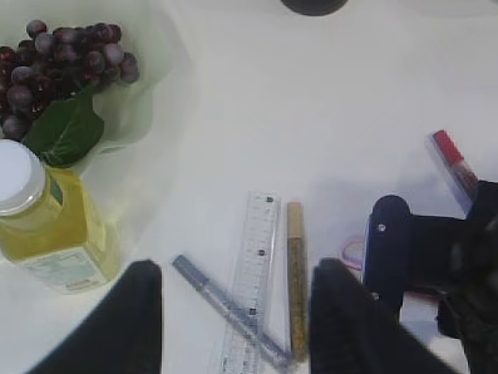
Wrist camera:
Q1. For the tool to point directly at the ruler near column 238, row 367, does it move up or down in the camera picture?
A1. down

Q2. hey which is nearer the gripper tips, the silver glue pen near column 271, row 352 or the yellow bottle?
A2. yellow bottle

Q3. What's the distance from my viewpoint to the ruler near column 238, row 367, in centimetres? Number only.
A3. 48.8

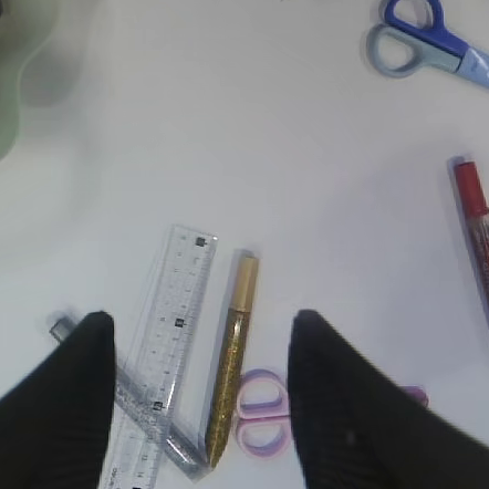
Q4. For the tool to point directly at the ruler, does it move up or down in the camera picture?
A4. down

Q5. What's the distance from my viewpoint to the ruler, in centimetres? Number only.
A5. 33.2

